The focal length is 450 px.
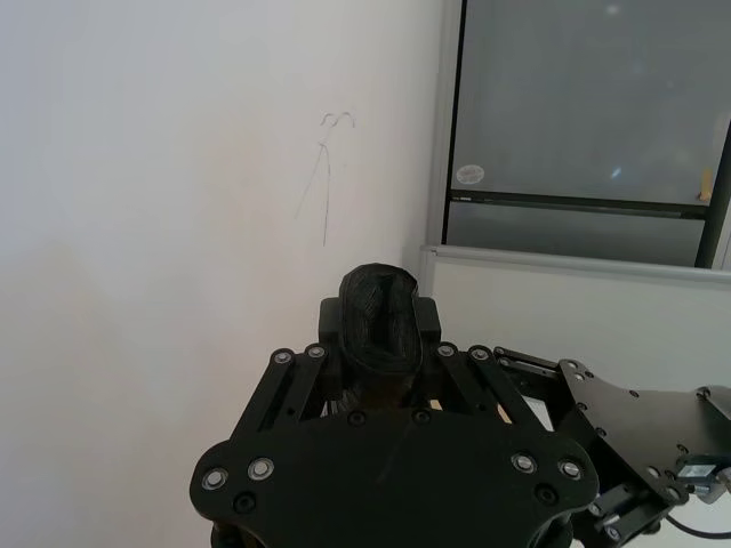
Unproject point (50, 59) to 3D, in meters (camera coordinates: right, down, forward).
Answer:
(-0.142, -0.098, 0.202)

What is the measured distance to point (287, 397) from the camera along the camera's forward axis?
0.140m

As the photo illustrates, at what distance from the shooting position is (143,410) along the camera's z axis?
270 millimetres

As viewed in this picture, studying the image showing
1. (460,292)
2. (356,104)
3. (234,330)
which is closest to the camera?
(234,330)

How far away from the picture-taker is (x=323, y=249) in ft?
1.905

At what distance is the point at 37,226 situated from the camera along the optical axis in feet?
0.643

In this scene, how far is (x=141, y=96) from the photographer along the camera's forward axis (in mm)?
258

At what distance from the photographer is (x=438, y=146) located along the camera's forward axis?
1.440 metres

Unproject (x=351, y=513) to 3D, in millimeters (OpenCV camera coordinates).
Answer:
(-3, 50, 94)

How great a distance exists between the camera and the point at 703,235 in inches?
52.65

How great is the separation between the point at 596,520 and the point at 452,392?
3.50 inches

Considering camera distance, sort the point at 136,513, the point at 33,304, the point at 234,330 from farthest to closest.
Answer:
the point at 234,330
the point at 136,513
the point at 33,304

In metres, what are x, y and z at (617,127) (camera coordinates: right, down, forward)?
(0.757, -0.444, 1.334)

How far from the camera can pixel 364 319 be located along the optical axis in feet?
0.539

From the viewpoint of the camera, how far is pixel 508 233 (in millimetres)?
1481

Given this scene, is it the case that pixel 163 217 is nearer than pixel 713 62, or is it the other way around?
pixel 163 217

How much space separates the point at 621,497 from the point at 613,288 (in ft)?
3.187

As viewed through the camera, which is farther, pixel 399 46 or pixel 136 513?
pixel 399 46

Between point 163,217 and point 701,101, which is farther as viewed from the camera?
point 701,101

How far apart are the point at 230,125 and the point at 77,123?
148mm

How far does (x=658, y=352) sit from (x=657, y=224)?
1.701 ft

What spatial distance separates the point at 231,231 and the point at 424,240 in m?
1.119

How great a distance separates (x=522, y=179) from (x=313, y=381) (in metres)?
1.436
